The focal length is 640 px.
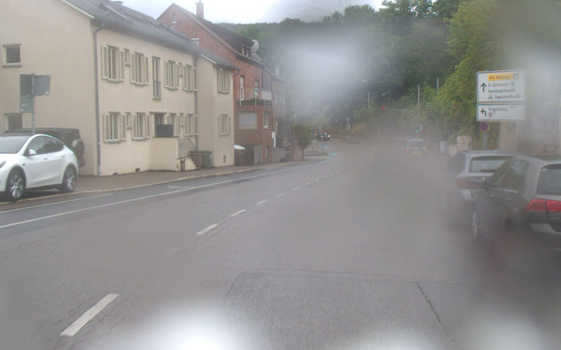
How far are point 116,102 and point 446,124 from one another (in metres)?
55.6

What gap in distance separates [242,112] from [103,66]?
2395 cm

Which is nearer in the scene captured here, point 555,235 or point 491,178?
point 555,235

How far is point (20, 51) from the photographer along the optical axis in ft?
89.8

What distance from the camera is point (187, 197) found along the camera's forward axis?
17591 millimetres

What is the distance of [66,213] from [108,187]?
25.6 ft

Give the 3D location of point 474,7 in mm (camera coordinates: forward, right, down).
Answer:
(34732, 10533, -8677)

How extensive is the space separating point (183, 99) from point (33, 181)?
22353 mm

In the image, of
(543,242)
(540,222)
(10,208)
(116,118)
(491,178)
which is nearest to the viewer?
(540,222)

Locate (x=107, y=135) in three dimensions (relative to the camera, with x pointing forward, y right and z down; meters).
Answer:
(28.07, -7.63, -1.65)

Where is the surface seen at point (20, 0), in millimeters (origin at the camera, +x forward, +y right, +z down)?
(27204, -11256, -7203)

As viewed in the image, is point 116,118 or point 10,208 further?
point 116,118

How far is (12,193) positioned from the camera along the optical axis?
594 inches

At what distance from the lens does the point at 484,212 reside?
34.0 ft

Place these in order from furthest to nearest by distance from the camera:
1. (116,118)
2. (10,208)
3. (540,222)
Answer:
(116,118)
(10,208)
(540,222)

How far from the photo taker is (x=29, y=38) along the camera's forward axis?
27278 millimetres

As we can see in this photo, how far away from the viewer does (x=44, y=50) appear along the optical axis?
27209mm

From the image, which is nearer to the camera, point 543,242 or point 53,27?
point 543,242

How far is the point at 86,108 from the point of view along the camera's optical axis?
27021 mm

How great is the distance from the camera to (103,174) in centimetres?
2782

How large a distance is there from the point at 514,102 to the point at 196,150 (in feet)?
57.8

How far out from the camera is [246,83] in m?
54.1

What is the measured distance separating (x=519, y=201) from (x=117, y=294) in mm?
4880
